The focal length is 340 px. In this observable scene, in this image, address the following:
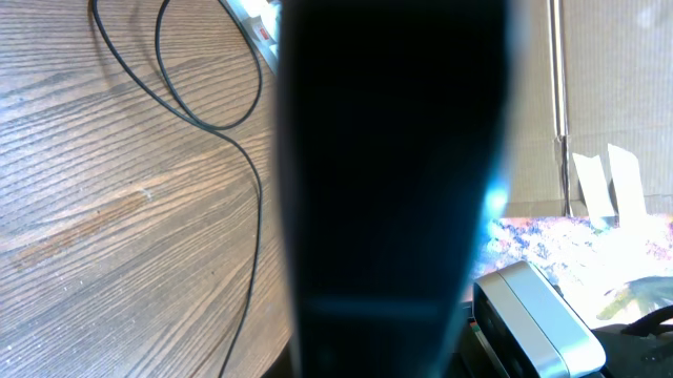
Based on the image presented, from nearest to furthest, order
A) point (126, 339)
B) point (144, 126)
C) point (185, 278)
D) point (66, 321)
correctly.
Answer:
point (66, 321) < point (126, 339) < point (144, 126) < point (185, 278)

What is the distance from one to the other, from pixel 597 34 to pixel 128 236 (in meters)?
0.98

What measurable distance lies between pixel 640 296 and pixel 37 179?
1.28 metres

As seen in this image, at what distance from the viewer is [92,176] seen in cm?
33.4

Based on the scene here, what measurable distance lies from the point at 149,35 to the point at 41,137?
169 mm

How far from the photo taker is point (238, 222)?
0.49 m

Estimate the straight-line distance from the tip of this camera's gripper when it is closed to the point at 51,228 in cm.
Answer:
33.0

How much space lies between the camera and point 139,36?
0.39m

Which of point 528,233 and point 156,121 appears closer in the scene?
point 156,121

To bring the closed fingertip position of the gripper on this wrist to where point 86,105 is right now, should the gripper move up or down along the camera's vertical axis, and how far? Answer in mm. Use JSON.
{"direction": "up", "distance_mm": 118}

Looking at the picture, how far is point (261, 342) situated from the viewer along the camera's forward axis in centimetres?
51.6

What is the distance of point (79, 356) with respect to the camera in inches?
12.42

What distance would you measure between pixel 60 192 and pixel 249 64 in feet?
1.06

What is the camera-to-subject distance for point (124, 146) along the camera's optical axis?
0.36 metres

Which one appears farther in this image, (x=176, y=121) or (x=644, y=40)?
(x=644, y=40)

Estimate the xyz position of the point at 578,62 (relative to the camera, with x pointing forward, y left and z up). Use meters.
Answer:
(0.787, -0.562, 0.297)

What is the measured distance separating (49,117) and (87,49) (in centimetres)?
8.1

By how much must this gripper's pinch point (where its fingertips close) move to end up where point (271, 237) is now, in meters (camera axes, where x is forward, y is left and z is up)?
(0.457, 0.105, -0.044)

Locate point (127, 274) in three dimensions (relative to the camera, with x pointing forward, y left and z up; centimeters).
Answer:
(35.7, 22.1, -8.9)

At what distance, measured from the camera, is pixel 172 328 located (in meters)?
0.40

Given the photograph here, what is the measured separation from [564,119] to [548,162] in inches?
4.52

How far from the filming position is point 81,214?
1.066 feet

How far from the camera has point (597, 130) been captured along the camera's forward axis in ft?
2.68

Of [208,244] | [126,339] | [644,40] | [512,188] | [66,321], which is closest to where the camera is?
[66,321]

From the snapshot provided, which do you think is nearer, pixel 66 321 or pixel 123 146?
pixel 66 321

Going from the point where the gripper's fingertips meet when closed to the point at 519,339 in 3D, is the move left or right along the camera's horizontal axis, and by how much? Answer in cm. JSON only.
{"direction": "right", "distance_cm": 6.4}

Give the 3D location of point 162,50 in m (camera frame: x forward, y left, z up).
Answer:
(0.408, 0.211, 0.168)
